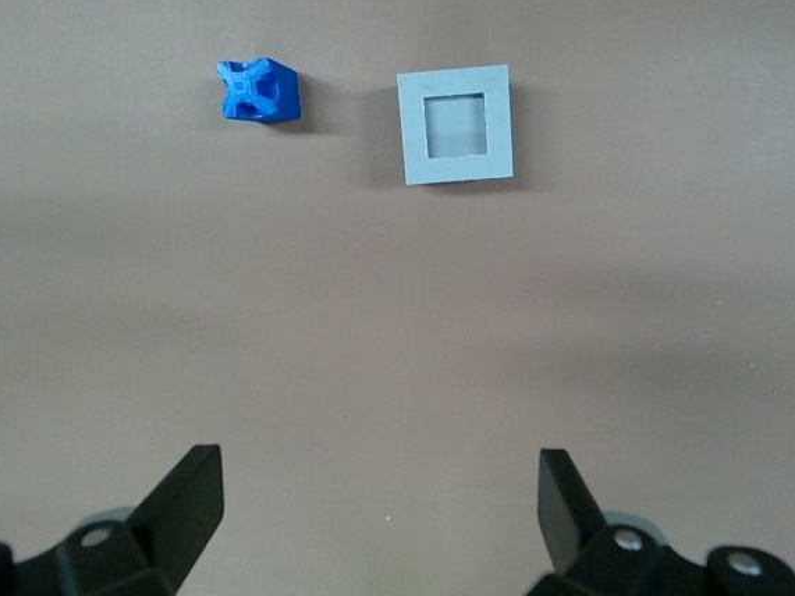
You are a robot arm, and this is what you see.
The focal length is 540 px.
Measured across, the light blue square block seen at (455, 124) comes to 9.0 cm.
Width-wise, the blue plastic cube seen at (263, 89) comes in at 4.8 cm.
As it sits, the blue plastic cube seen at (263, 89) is 9.1 cm tall.
